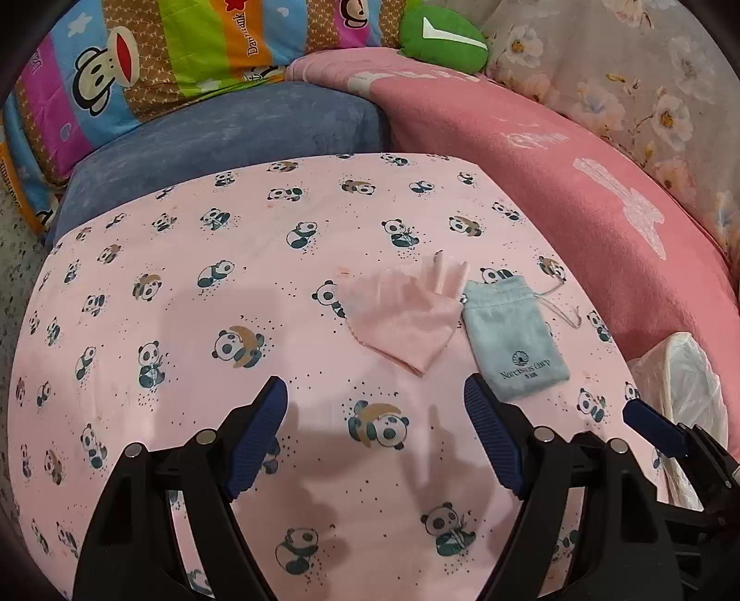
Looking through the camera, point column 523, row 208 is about 0.377 m away.
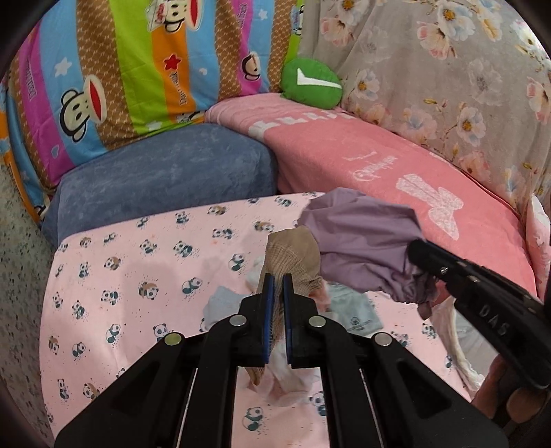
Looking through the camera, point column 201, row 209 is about 0.399 m away.
